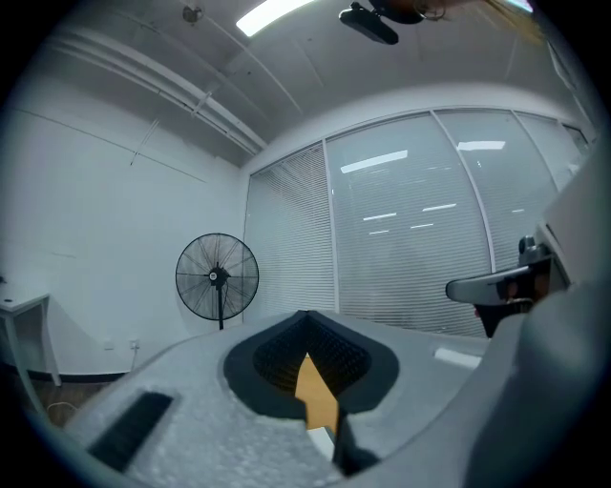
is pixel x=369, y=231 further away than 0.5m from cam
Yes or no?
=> Yes.
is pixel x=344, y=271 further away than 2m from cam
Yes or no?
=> No.
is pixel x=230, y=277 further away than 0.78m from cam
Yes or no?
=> Yes.
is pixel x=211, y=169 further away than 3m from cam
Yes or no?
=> No.
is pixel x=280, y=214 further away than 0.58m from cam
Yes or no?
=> Yes.
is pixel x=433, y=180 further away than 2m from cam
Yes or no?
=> No.
